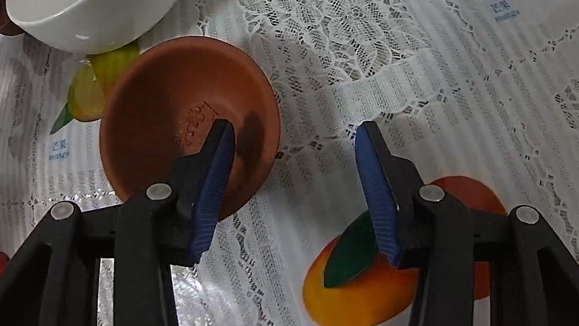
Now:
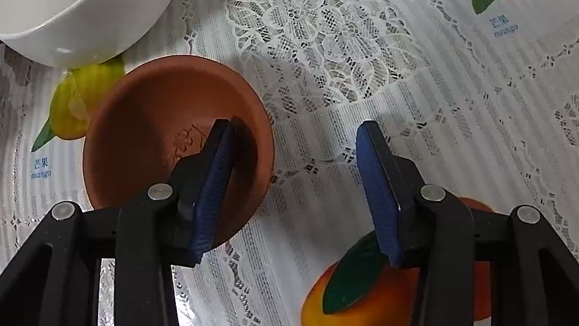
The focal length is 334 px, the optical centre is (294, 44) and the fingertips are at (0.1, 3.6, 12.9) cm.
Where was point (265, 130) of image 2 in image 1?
[271, 109]
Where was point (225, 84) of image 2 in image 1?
[235, 64]
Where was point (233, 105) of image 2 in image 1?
[242, 85]
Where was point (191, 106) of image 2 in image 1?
[203, 85]
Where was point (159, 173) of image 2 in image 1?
[172, 149]
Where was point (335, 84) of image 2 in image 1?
[339, 64]
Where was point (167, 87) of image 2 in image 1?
[180, 68]
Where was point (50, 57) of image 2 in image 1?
[69, 43]
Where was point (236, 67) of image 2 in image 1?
[246, 49]
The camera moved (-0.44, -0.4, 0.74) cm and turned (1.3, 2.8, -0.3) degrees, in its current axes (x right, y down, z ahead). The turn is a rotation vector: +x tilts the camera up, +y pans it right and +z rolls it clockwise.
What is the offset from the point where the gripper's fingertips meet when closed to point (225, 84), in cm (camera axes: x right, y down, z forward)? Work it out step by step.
Match in image 1: (235, 64)
Lens distortion: small
Without the rotation = (235, 64) rotated by (-1.3, -2.8, 0.3) degrees = (218, 71)
Parallax in y = 71 - 84 = -13 px
Pixels from centre = 71 - 44 = 27 px
Depth = (focal length * move down - pixels from centre * move ahead) / parallax = (334 * (-0.4) - 27 * 0.74) / (-13) = (-133.6 - 19.98) / (-13) = -153.58 / (-13) = 11.8 cm
Right of the camera = (x - centre x) * depth / focal length = (225 - 294) * 11.8 / 334 = -2.4 cm
Down from the camera = (y - centre y) * depth / focal length = (84 - 44) * 11.8 / 334 = 1.4 cm
Offset = (right, down, depth) - fingertips = (-2.4, 1.4, 11.8) - (0.1, 3.6, 12.9) = (-2.5, -2.2, -1.1) cm
Is that point where the fingertips would close? no
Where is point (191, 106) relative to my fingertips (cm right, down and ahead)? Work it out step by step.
Match in image 1: (203, 85)
Lens distortion: too large to triangulate
Depth by eye ≈ 12.4 cm
Right of the camera ≈ -4.0 cm
Down from the camera ≈ 2.4 cm
Offset = (right, down, depth) - fingertips = (-4.0, 2.4, 12.4) - (0.1, 3.6, 12.9) = (-4.1, -1.2, -0.5) cm
Is that point where the fingertips would close? maybe
